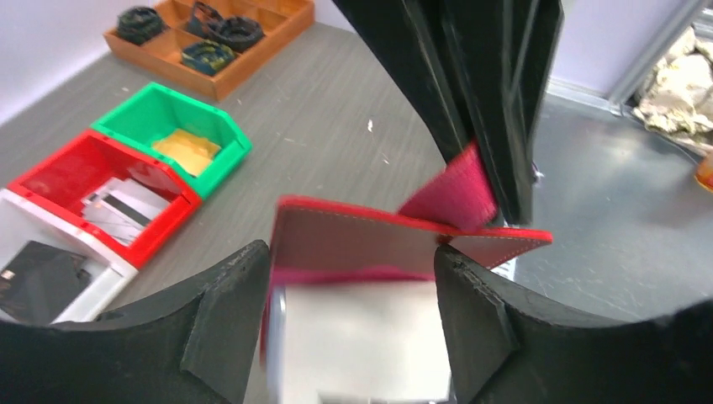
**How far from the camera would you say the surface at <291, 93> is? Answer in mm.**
697 mm.

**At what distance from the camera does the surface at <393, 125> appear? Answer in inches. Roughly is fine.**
26 in.

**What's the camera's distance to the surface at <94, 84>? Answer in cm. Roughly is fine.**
66 cm.

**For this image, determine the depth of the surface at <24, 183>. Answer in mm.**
443 mm.

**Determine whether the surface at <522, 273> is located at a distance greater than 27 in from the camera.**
No.

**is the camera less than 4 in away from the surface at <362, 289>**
No.

